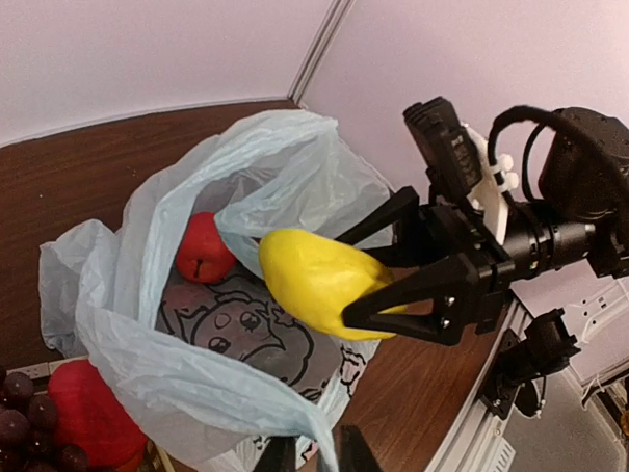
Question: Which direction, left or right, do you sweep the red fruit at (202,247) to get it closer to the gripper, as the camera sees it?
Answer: Right.

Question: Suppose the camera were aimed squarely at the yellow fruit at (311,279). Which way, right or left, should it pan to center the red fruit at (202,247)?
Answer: Left.

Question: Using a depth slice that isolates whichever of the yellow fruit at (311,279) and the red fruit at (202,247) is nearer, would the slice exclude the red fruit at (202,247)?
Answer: Yes.

